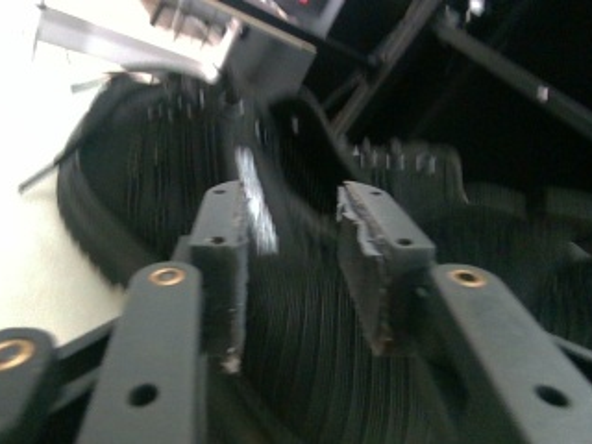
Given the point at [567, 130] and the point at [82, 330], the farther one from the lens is the point at [567, 130].
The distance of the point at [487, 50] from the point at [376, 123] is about 0.363 m.
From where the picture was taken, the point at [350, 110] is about 1.300 m away.
